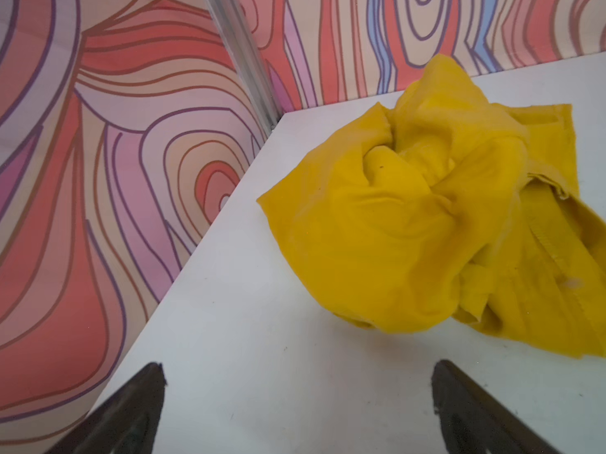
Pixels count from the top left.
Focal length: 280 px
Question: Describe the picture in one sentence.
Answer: A crumpled yellow cloth lies on a white surface in front of walls with colorful swirling patterns, with two dark gripper tips at the bottom edge.

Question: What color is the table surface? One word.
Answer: White

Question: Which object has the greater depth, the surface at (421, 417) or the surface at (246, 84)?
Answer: the surface at (246, 84)

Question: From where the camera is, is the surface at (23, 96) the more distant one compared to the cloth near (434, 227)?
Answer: yes

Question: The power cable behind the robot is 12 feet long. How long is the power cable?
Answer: The power cable is 12 feet long.

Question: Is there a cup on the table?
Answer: No, there is no cup on the table.

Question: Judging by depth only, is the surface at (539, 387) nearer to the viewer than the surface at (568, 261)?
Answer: yes

